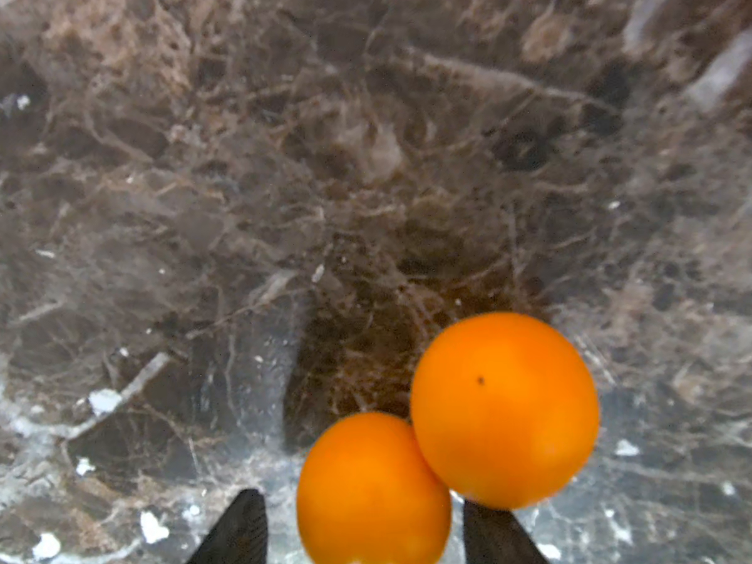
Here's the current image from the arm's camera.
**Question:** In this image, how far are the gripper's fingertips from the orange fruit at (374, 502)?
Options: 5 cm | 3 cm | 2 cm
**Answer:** 2 cm

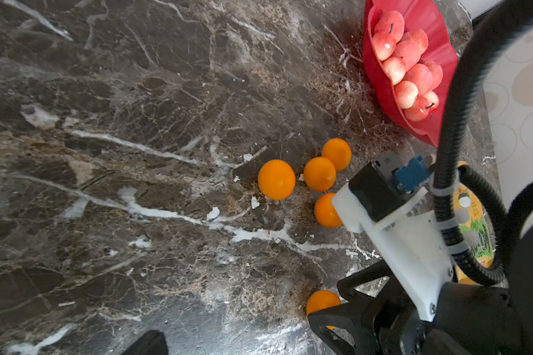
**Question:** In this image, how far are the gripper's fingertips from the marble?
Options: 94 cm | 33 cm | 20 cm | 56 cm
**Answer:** 20 cm

